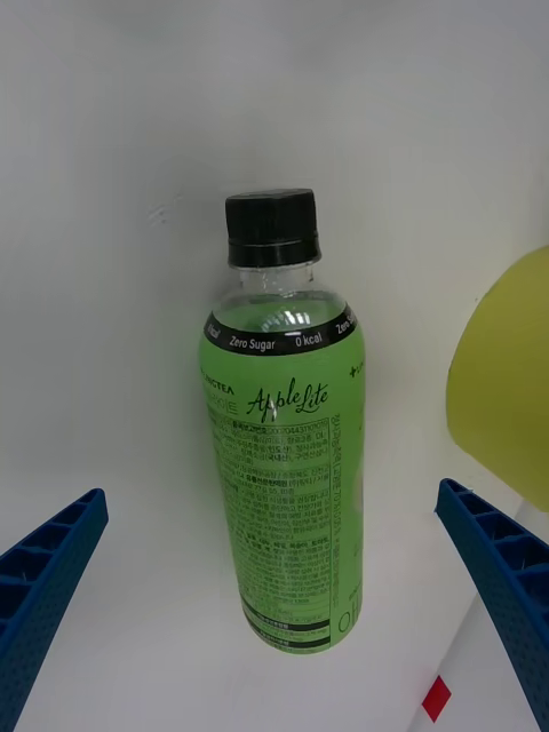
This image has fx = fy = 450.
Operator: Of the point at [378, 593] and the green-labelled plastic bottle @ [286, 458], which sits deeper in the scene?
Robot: the point at [378, 593]
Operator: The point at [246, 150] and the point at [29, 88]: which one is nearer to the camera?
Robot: the point at [29, 88]
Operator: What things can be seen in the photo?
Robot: A green bottle, a yellow rounded object, a small red patch and blue gripper fingers.
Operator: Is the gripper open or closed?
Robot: The gripper is open.
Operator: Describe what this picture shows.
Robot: A green drink bottle with a black cap is on a white surface between two blue gripper fingers, with part of a rounded yellow object at the right.
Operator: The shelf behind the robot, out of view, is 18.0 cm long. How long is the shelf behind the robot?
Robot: 18.0 cm
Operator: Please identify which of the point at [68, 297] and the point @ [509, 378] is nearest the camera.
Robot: the point at [68, 297]
